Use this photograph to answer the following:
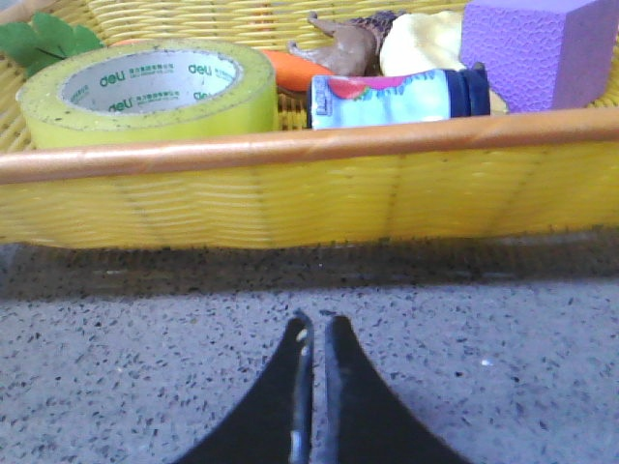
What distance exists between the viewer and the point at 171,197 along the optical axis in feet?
0.520

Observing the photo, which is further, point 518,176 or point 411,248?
point 411,248

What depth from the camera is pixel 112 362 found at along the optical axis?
168 millimetres

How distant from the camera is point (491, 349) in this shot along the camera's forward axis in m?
0.165

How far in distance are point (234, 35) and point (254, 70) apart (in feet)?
0.554

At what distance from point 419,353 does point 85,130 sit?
0.486ft

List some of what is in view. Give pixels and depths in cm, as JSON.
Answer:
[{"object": "tape", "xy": [146, 92], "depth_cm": 26.0}, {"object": "green leaf", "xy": [44, 41], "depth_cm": 28.6}, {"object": "small labelled bottle", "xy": [397, 97], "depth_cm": 21.4}, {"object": "orange carrot toy", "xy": [295, 68], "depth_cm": 29.6}, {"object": "yellow basket", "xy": [291, 198], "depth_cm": 16.0}, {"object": "purple block", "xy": [537, 49], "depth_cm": 24.8}]

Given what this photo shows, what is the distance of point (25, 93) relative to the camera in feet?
0.688

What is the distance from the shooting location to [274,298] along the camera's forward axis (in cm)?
18.8

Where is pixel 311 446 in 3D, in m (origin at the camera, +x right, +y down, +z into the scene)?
(0.000, 0.042, 0.089)

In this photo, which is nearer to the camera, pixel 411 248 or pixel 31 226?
pixel 31 226

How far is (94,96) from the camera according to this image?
23.9 centimetres

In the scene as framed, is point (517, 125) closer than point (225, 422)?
No

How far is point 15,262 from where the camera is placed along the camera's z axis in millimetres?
211

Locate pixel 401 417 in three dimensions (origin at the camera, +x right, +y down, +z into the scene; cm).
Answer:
(1.3, 3.0, 7.2)

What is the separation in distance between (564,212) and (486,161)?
53 mm

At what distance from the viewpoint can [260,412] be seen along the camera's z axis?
75 mm

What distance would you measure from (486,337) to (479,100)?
0.107 m
